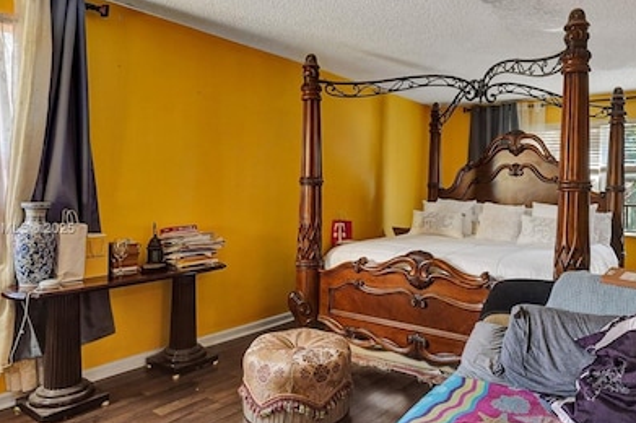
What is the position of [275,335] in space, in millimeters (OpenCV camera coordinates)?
(-225, 705, 2897)

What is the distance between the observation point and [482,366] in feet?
6.59

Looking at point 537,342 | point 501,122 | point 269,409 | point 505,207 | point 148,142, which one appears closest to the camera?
point 537,342

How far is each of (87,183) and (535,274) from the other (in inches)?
106

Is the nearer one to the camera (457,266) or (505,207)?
(457,266)

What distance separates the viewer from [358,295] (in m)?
3.49

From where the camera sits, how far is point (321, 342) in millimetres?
2766

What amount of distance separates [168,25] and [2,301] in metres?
2.03

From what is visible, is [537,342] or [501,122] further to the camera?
[501,122]

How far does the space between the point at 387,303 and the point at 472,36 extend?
2023 mm

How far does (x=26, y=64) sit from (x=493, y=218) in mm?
3590

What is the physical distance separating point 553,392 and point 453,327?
126cm

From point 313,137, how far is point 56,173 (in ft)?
5.10

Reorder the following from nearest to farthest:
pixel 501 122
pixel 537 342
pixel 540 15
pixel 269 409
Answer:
pixel 537 342 < pixel 269 409 < pixel 540 15 < pixel 501 122

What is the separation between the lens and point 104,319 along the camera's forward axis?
324 centimetres

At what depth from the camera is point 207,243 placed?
3.69 m

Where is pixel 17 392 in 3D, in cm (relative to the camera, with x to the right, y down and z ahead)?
(-164, 101, 303)

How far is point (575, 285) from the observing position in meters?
2.09

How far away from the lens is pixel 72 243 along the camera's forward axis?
2.91 m

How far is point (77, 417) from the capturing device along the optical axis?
284cm

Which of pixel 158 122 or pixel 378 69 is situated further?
pixel 378 69

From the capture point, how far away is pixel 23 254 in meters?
2.80

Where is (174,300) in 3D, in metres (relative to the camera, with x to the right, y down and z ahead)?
(-0.94, 0.60, 3.55)
